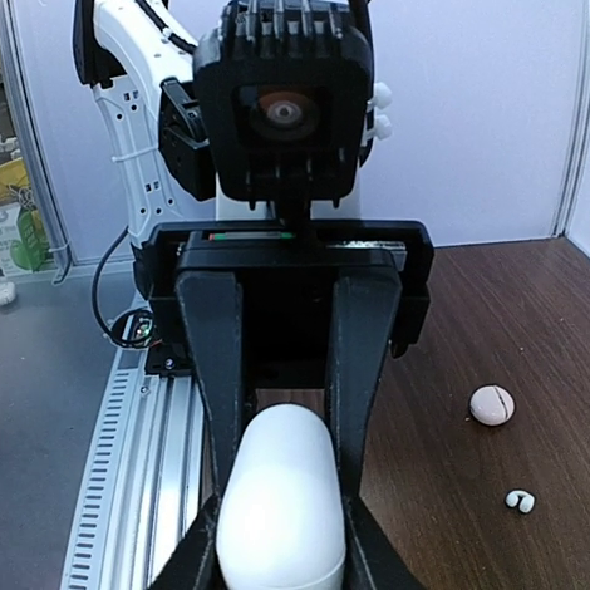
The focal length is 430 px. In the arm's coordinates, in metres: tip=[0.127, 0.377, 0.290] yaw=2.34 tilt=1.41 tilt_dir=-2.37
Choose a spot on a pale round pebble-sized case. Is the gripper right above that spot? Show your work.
Pale round pebble-sized case: pixel (492, 403)
Where the gripper would land: (282, 514)
Error right in the picture ≈ 0.219 m
Error up in the picture ≈ 0.231 m
Picture right, in the arm's axes = (cos(yaw), sin(yaw)) = (cos(2.34), sin(2.34)) = (-0.696, 0.718)
Picture up, in the arm's axes = (-sin(yaw), cos(yaw)) = (-0.718, -0.696)
Move = error right · picture right + error up · picture up = 0.219 · (-0.696, 0.718) + 0.231 · (-0.718, -0.696) = (-0.318, -0.004) m
Goal = tip + move = (0.127, 0.377) + (-0.318, -0.004) = (-0.191, 0.373) m
Length of the move = √((-0.318)² + (-0.004)²) = 0.318 m
Lined up (within 0.02 m)? 0.318 ≥ 0.02, so no
